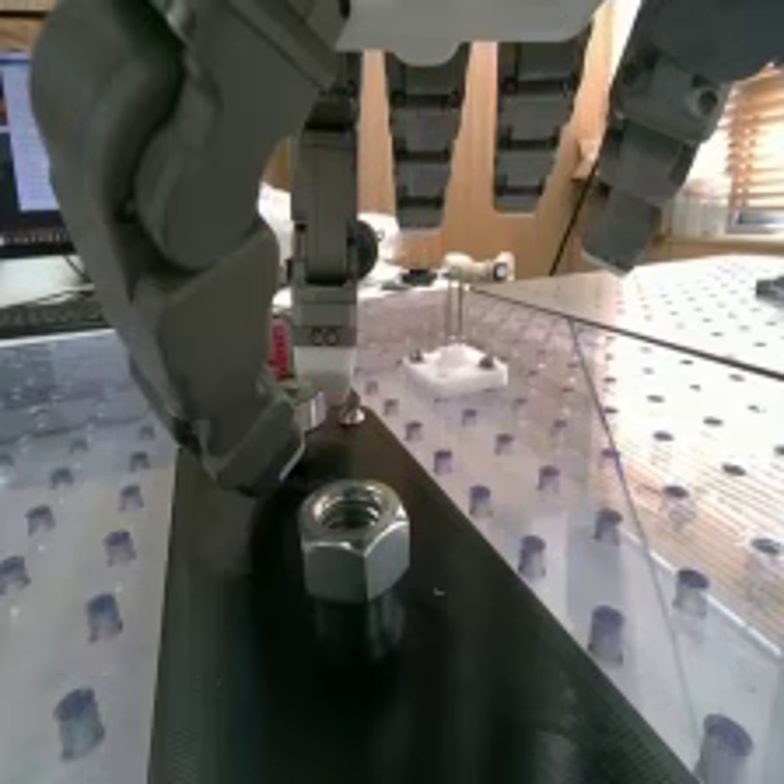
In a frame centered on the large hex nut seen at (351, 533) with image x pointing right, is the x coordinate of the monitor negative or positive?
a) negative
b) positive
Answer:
a) negative
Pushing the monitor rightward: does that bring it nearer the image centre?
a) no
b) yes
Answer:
b) yes
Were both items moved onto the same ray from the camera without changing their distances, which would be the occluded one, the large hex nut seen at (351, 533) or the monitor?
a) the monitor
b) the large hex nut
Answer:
a) the monitor
